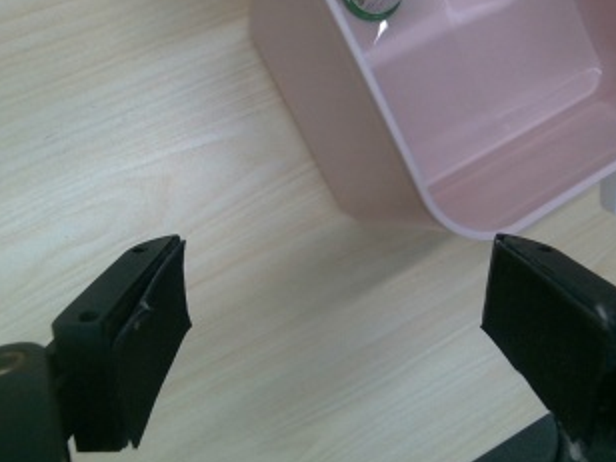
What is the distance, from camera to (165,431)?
0.828 feet

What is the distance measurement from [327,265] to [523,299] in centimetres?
18.3

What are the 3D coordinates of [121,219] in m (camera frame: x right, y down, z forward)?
(-0.106, -0.007, 0.241)

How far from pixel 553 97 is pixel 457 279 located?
137mm

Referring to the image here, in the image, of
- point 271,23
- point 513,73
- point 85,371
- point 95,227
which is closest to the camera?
point 85,371

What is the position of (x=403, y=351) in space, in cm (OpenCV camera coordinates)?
(6.1, 7.7, 28.1)

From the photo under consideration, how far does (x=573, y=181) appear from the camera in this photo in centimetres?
15.9

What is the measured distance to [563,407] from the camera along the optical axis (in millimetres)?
77

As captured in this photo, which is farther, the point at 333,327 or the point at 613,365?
the point at 333,327

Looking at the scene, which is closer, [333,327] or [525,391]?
[333,327]

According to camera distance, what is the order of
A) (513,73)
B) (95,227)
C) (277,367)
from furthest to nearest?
(513,73)
(277,367)
(95,227)

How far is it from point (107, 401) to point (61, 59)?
9.00 inches

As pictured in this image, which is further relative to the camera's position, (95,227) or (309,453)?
(309,453)

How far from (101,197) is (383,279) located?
0.17 meters

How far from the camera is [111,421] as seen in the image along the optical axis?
0.220ft

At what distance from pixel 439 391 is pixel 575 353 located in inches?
9.19

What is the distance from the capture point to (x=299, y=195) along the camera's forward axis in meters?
0.26

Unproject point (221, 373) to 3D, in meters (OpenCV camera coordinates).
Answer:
(-0.052, 0.085, 0.258)

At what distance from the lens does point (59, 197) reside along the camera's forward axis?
0.23 m

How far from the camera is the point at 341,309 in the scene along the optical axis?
0.27m

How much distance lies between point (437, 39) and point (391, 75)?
0.127ft

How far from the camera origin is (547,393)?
0.268 feet

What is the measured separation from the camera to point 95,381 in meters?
0.07
